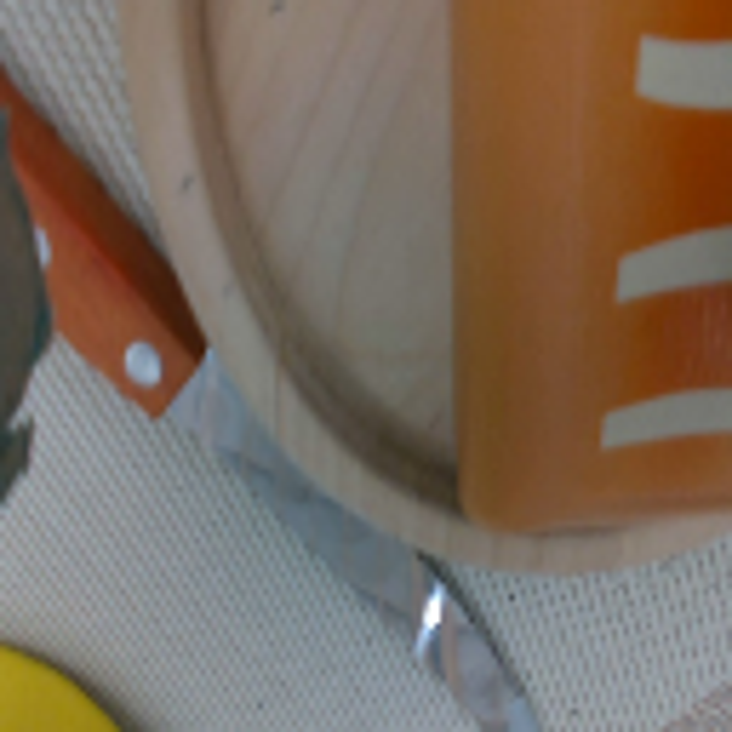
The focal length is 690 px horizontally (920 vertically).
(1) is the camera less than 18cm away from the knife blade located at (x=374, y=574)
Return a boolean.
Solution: true
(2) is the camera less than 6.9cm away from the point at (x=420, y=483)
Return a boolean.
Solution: false
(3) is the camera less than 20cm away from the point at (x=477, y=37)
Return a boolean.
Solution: true
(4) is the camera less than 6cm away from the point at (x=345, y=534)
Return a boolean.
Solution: false
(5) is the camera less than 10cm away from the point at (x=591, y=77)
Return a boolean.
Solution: true
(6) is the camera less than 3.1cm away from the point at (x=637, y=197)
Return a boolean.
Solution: false
